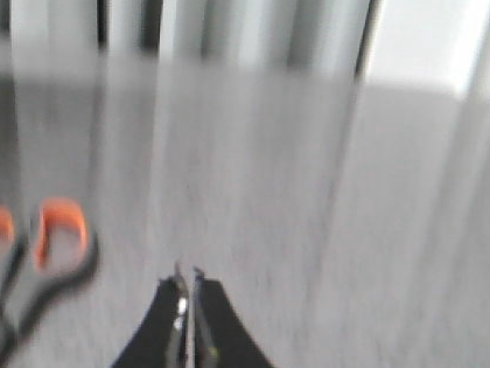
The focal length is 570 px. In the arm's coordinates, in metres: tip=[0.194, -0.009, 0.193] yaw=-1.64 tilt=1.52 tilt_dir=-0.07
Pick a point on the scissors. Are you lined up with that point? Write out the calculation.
Scissors: pixel (8, 285)
Spot straight below the gripper: below the picture
Gap right in the picture ≈ -0.072 m
Gap up in the picture ≈ 0.099 m
Picture right, in the arm's axes = (cos(yaw), sin(yaw)) = (cos(-1.64), sin(-1.64)) = (-0.069, -0.998)
Picture up, in the arm's axes = (-sin(yaw), cos(yaw)) = (0.998, -0.069)
Move = gap right * picture right + gap up * picture up = -0.072 * (-0.069, -0.998) + 0.099 * (0.998, -0.069) = (0.104, 0.065) m
Target = tip + move = (0.194, -0.009) + (0.104, 0.065) = (0.298, 0.056) m
Length of the move = sqrt(0.104^2 + 0.065^2) = 0.123 m
Lined up (within 0.02 m)? 0.123 >= 0.02, so no
